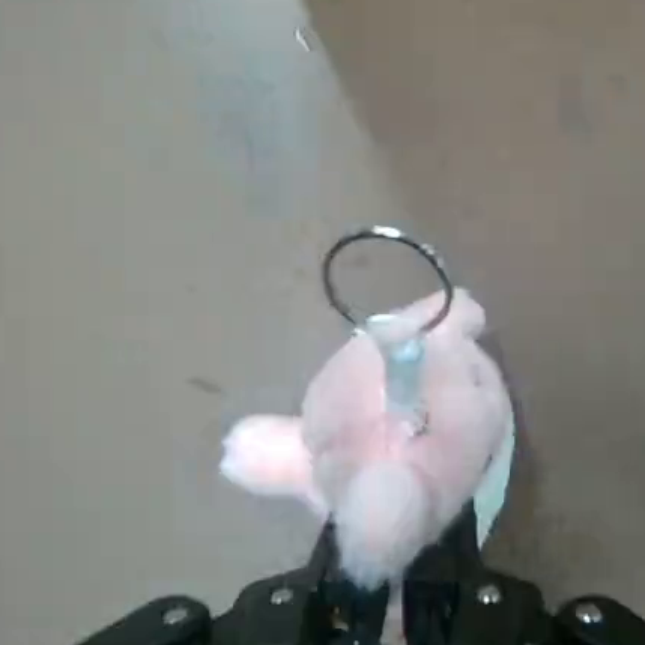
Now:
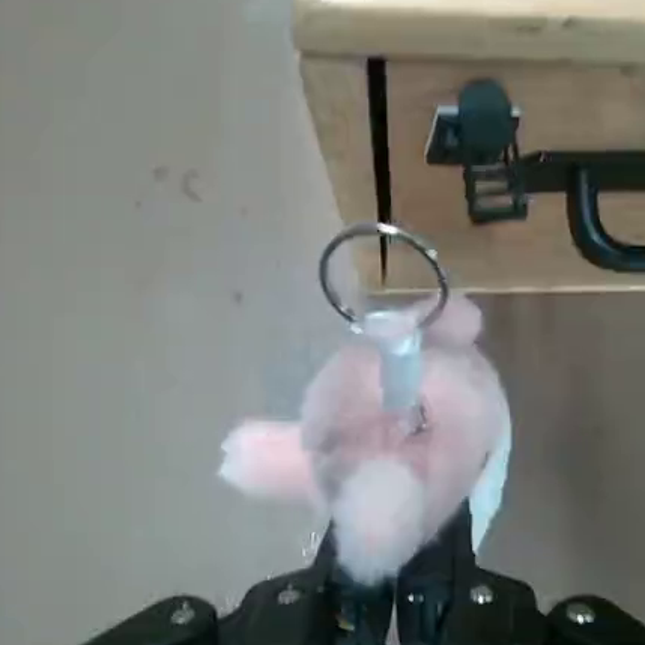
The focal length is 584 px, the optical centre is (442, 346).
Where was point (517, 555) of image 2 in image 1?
[566, 244]
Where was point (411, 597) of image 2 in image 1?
moved
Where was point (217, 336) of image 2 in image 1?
[147, 79]
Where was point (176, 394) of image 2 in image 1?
[110, 151]
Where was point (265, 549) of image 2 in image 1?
[247, 301]
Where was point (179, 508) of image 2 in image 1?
[134, 276]
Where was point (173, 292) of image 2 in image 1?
[88, 45]
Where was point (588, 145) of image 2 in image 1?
out of view
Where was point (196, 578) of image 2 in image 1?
[168, 353]
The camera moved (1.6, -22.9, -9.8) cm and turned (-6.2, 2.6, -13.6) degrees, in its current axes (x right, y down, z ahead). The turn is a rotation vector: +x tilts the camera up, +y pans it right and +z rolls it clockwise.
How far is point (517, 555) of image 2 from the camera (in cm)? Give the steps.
In image 1: (566, 244)
Lens distortion: small
Corrected for the turn = (566, 244) rotated by (6.2, -2.6, 13.6) degrees = (569, 209)
Shift in y = 209 - 555 = -346 px
Pixels from centre = 209 - 346 = -137 px
Depth = (focal length * move down - pixels from centre * move ahead) / shift = (584 * (-22.9) - (-137) * (-9.8)) / (-346) = (-13373.6 - 1342.6) / (-346) = -14716.2 / (-346) = 42.5 cm
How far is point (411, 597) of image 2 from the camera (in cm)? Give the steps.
In image 1: it moved, so can't triangulate
Depth: about 11.4 cm
